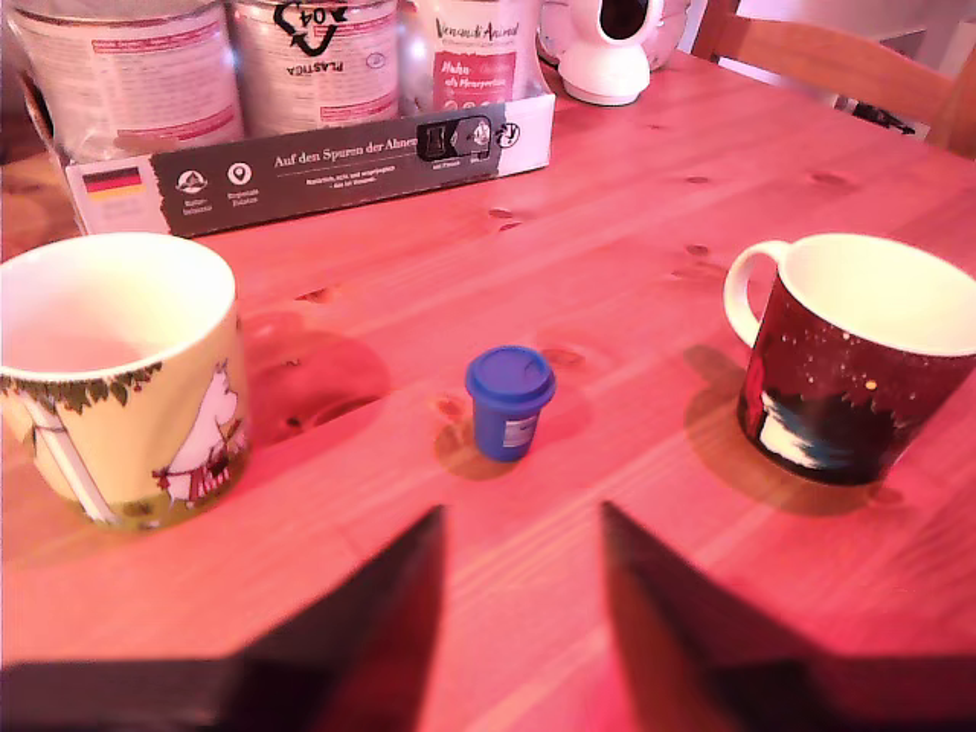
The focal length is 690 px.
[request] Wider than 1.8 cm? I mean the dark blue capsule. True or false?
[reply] true
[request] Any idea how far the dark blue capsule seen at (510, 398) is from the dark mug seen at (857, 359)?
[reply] 12.6 cm
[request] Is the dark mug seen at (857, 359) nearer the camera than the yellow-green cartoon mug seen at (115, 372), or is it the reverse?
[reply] the yellow-green cartoon mug
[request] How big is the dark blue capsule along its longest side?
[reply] 4.7 cm
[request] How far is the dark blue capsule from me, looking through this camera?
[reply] 26.2 cm
